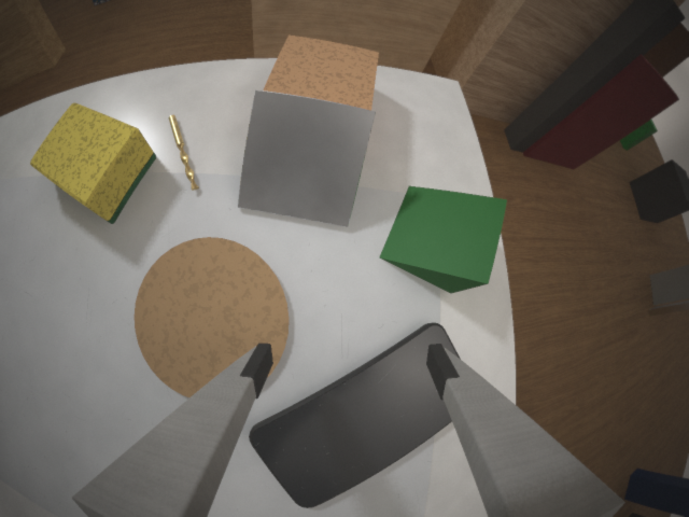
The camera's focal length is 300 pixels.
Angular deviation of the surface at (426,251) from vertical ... 52°
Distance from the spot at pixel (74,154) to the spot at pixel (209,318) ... 151 millimetres
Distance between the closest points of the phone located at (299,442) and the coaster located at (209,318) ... 19 millimetres
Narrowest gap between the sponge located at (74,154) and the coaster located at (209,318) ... 49 millimetres
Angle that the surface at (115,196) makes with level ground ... 89°
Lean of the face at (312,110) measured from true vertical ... 52°
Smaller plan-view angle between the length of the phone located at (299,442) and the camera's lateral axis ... 30°
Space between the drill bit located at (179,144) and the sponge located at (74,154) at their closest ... 17 millimetres
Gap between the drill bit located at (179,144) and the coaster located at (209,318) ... 35 millimetres
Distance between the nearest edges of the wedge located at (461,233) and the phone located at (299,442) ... 24 millimetres
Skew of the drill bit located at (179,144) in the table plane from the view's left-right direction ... 61°
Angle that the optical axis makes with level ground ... 73°
